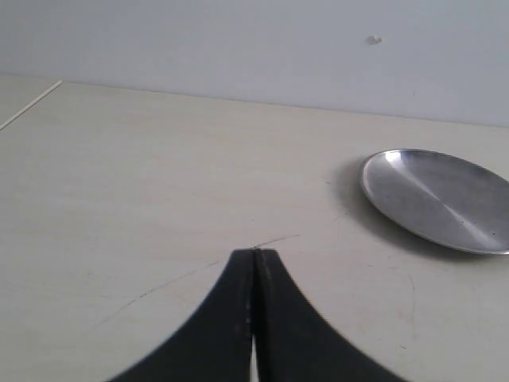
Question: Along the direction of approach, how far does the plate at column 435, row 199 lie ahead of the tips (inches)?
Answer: 13.1 inches

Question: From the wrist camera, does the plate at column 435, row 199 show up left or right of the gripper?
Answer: Right

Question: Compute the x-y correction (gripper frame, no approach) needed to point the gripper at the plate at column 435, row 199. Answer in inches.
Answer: Right 8.6 inches and down 4.9 inches

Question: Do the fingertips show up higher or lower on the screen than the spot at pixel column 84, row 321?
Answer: Higher

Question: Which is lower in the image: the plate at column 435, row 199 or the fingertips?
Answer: The fingertips

